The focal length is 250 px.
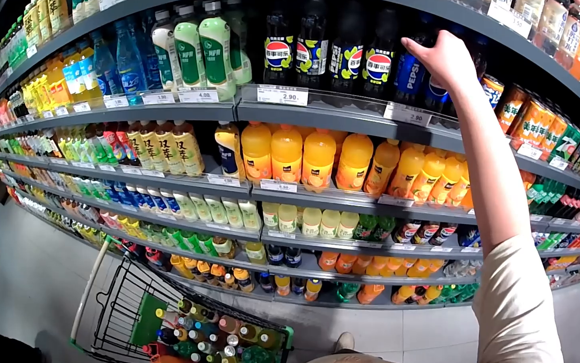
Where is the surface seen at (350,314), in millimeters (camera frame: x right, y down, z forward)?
(394, 902, 1452)

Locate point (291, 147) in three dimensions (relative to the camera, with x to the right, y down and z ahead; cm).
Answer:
(0.4, -8.4, 60.9)

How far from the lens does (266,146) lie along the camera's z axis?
0.626 meters

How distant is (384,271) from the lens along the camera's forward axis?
3.464 feet

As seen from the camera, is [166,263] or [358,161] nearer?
[358,161]

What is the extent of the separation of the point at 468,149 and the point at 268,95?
375 millimetres

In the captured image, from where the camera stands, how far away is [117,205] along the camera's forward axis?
3.249ft

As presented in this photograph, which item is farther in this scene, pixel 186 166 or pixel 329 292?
pixel 329 292

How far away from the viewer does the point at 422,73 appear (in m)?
0.389

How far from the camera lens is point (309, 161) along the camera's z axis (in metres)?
0.616

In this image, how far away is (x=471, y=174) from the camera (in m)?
0.300

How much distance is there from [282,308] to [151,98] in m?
1.418

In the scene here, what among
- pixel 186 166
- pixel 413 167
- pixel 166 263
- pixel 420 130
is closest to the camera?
pixel 420 130

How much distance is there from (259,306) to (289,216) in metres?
0.983

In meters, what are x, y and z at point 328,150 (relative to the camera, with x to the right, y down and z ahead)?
(0.093, -0.075, 0.594)

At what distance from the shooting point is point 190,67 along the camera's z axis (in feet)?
1.493

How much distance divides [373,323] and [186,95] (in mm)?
1649

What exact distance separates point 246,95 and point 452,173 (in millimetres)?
559

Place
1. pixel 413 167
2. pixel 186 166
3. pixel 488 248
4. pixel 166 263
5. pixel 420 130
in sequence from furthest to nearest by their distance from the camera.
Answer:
pixel 166 263, pixel 186 166, pixel 413 167, pixel 420 130, pixel 488 248

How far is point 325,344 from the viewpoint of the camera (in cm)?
126.1

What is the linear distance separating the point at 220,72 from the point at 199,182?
1.260 feet

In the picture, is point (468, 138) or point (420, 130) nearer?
point (468, 138)

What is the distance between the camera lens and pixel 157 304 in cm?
90.7
